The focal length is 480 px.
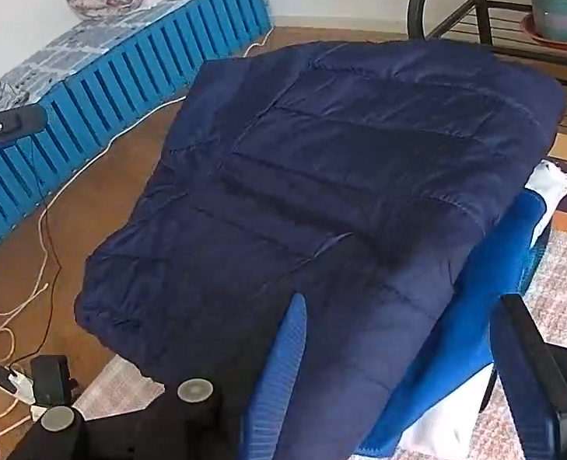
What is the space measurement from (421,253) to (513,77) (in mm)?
160

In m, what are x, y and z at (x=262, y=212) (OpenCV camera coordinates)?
(-0.013, -0.010, 0.294)

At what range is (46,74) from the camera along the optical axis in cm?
165.3

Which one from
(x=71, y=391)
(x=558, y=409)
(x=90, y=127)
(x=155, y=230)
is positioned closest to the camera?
(x=558, y=409)

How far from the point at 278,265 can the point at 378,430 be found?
0.103 metres

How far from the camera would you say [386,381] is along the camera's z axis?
0.224 m

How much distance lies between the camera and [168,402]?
0.276 ft

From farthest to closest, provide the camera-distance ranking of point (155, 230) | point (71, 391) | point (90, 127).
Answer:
point (90, 127)
point (71, 391)
point (155, 230)

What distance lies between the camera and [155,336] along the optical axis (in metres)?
0.289

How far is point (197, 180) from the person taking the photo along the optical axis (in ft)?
1.145

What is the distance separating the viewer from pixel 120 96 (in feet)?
5.598

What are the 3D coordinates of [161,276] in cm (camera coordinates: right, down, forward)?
(-8.1, 3.1, 30.8)

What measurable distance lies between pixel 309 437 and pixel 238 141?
22.2 centimetres

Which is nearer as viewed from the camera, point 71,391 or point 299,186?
point 299,186

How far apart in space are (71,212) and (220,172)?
121.0 centimetres

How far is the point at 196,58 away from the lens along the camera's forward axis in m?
1.872

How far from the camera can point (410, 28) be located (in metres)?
0.889

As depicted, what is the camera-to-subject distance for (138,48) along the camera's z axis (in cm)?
169.0

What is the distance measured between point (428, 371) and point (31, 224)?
1498 millimetres

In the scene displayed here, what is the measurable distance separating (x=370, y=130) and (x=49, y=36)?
258.2cm

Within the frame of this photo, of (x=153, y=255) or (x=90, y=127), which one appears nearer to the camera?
(x=153, y=255)

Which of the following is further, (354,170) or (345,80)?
(345,80)

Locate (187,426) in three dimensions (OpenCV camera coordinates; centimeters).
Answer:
(-1.8, 3.4, 7.9)
